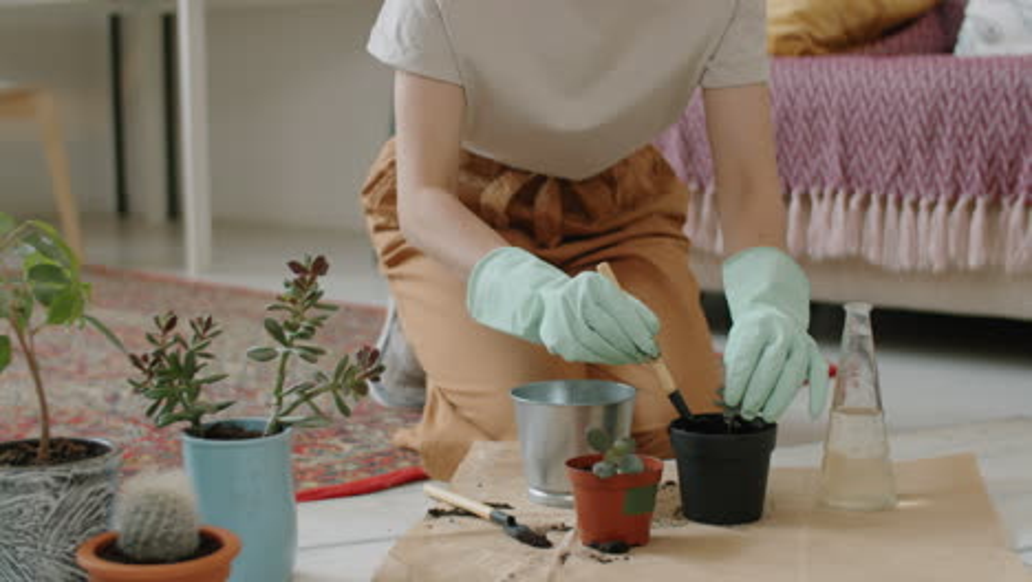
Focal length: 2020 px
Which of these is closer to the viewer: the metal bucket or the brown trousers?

The metal bucket

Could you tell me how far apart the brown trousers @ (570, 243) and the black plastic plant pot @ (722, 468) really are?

0.70m

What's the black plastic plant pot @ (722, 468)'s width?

0.10m

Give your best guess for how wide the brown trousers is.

0.38m

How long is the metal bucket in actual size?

0.13m

